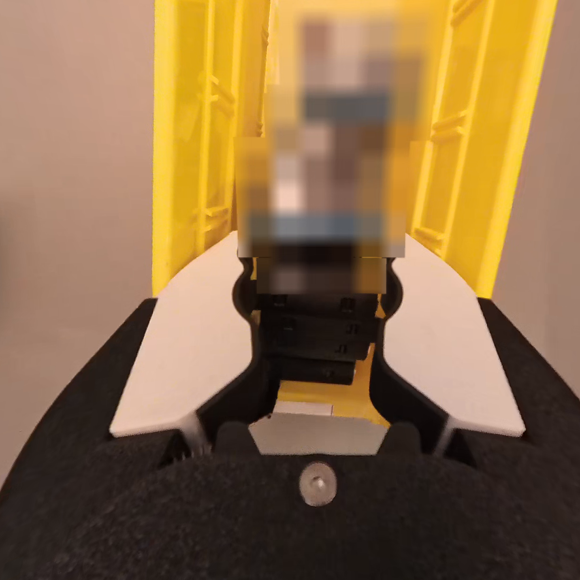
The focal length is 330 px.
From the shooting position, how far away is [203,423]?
2.72 inches

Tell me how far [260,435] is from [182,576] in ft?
0.70

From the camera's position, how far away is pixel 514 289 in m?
0.20

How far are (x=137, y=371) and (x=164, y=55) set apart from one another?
8.3cm

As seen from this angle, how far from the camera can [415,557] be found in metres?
0.04

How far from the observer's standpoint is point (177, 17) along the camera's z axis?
0.278ft

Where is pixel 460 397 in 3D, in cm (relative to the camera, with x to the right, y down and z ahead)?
(3.5, 2.1, 6.6)

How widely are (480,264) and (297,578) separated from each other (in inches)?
3.71

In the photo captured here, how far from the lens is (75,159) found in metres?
0.19

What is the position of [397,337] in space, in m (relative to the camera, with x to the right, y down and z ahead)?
(0.027, 0.011, 0.079)

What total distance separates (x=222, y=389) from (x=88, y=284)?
186mm

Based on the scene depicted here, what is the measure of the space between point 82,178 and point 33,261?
6.1 cm

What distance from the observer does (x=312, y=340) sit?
6.28 inches

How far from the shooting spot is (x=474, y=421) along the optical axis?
0.06m

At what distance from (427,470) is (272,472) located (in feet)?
0.08

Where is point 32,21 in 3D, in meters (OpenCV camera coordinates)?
(-0.136, -0.144, 0.172)

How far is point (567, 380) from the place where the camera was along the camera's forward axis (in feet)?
0.73

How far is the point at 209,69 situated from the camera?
105mm
